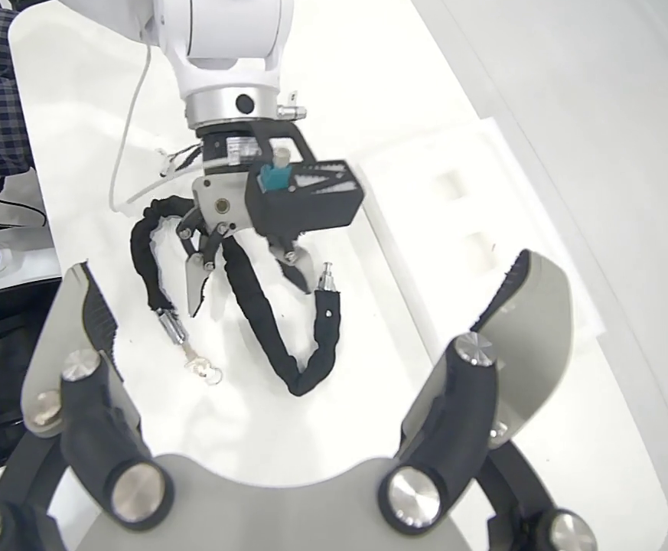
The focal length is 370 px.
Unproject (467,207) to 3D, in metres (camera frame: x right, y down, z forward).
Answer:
(0.167, -0.087, 0.473)

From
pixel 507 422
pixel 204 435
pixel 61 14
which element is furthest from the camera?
pixel 61 14

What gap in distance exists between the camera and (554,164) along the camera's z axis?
1259 mm

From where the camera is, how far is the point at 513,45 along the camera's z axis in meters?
1.308

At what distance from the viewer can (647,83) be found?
1406mm

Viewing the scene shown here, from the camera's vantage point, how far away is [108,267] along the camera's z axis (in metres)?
0.406

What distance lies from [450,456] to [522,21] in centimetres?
175.7

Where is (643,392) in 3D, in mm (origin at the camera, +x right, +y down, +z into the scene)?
(943, 356, 1181)

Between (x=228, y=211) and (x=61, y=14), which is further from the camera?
(x=61, y=14)

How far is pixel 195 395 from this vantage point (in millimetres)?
406

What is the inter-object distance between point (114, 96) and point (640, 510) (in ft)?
2.836

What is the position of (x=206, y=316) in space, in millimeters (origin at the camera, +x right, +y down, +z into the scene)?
(-151, 48, 421)

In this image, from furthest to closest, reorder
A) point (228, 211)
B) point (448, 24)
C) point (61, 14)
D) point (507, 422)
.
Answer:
1. point (448, 24)
2. point (61, 14)
3. point (228, 211)
4. point (507, 422)

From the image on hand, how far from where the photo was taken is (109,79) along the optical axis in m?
0.440

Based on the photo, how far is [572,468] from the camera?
0.473m

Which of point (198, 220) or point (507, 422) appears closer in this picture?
point (507, 422)

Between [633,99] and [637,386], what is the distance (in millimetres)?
1046

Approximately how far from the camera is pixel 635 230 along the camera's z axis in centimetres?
127.9

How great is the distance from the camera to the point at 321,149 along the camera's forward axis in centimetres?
47.7

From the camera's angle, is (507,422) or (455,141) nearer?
(507,422)

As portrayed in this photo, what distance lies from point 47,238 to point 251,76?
0.640 metres

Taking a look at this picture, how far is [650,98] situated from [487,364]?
6.273ft

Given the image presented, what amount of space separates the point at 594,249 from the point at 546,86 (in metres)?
0.603
